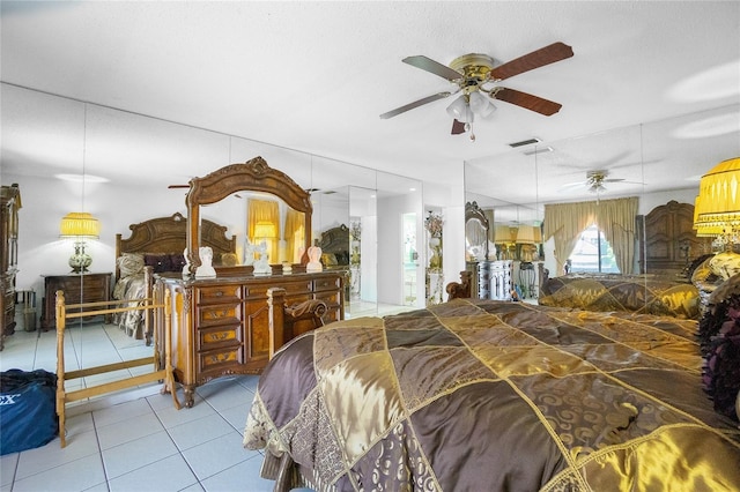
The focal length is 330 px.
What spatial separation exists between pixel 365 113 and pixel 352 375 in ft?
7.76

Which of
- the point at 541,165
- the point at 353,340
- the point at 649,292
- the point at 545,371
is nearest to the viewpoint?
the point at 545,371

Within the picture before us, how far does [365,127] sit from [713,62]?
2.49 metres

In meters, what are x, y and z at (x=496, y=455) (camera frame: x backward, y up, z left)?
(-0.79, -0.50, -0.30)

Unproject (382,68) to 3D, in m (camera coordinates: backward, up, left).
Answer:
(-2.18, 1.16, -0.08)

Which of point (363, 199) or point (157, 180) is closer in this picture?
point (157, 180)

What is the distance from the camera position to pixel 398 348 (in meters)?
1.31

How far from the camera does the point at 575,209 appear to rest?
3.62 m

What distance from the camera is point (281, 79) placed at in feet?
7.55

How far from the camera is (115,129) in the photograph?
2.89m

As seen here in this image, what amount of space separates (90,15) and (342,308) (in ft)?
9.86

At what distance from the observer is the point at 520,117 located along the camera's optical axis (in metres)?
3.00

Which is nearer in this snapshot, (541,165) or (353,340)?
(353,340)

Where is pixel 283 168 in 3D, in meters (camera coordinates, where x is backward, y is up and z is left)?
(-4.15, 0.97, 1.08)

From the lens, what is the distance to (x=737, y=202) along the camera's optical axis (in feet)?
6.07

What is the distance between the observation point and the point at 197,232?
312 cm

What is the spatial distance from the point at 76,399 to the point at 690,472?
9.89 feet

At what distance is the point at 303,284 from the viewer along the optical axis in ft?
10.9

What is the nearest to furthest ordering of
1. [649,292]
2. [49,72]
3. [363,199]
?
[49,72]
[649,292]
[363,199]

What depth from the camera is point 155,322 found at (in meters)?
2.95

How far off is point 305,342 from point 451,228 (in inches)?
204

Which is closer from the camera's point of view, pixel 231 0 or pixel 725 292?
pixel 725 292

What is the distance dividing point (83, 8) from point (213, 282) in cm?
181
